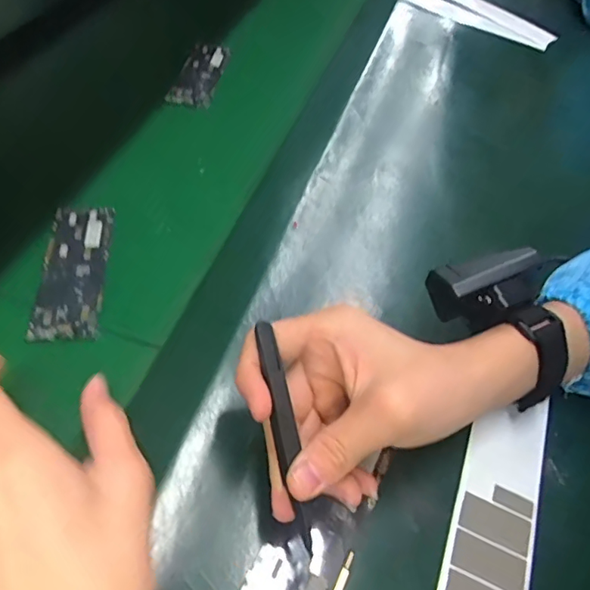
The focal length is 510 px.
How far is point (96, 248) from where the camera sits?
38.5 centimetres

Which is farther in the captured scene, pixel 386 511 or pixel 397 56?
pixel 397 56

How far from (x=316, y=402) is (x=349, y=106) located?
35.8 cm

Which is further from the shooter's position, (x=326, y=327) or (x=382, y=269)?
(x=382, y=269)

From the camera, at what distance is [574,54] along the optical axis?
25.80 inches

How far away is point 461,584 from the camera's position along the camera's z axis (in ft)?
0.871

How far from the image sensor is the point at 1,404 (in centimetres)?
21.3

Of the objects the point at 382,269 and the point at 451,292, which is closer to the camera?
the point at 451,292

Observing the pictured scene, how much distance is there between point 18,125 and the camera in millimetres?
782

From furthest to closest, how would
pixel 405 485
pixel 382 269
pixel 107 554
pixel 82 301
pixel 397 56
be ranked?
pixel 397 56, pixel 382 269, pixel 82 301, pixel 405 485, pixel 107 554

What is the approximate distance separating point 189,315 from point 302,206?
0.482ft

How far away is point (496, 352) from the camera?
0.284 m

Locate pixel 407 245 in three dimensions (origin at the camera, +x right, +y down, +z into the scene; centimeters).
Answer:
(9.3, -4.1, 42.0)

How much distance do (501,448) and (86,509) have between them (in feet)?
0.769

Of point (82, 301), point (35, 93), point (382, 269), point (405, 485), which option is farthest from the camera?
point (35, 93)

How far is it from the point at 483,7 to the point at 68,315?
2.202 ft

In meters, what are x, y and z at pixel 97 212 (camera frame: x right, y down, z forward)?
(-0.158, -0.066, 0.403)

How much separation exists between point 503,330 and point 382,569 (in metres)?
0.149

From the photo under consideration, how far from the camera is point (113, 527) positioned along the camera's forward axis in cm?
20.8

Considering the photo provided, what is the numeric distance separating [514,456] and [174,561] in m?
0.204

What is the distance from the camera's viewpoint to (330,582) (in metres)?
0.256

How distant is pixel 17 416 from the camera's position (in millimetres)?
212

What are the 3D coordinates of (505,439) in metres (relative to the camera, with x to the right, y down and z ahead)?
(0.130, 0.089, 0.311)
